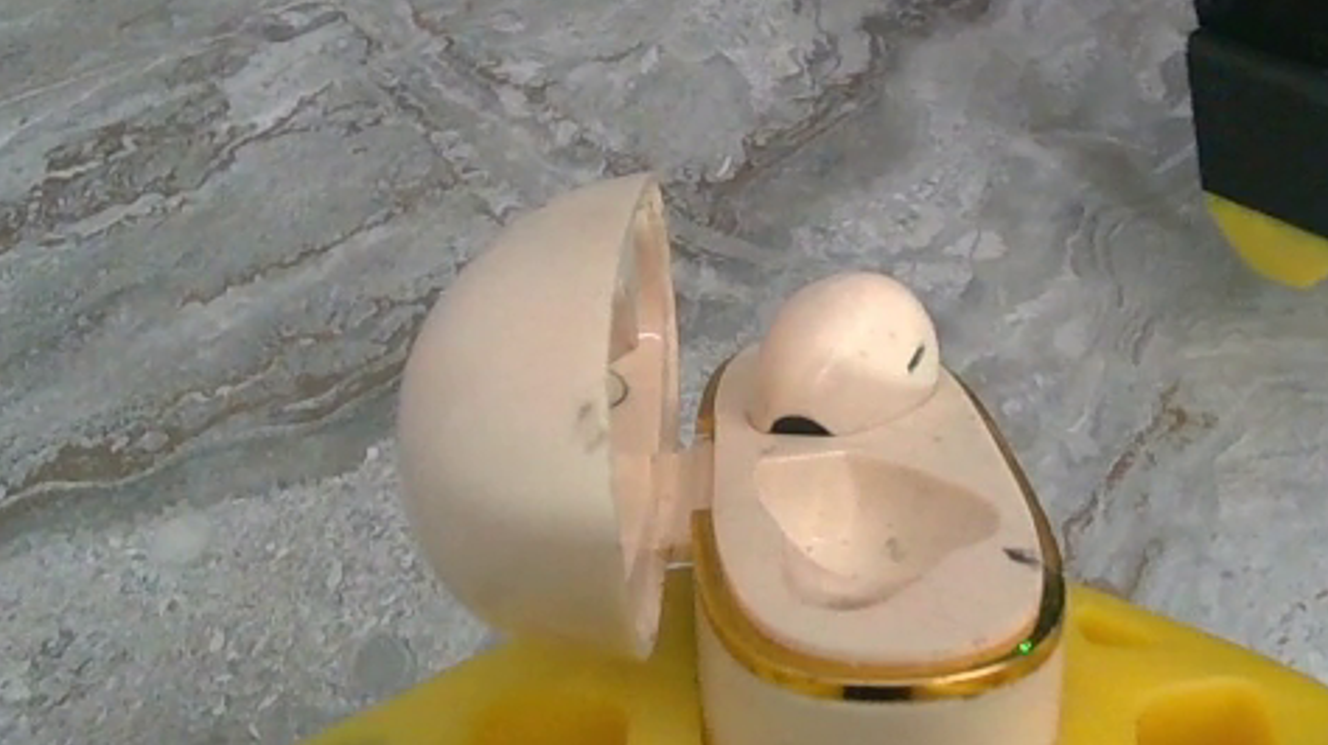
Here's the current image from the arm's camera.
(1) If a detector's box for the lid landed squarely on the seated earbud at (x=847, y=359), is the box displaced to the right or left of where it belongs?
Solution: right
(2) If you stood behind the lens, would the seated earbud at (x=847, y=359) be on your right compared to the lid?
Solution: yes
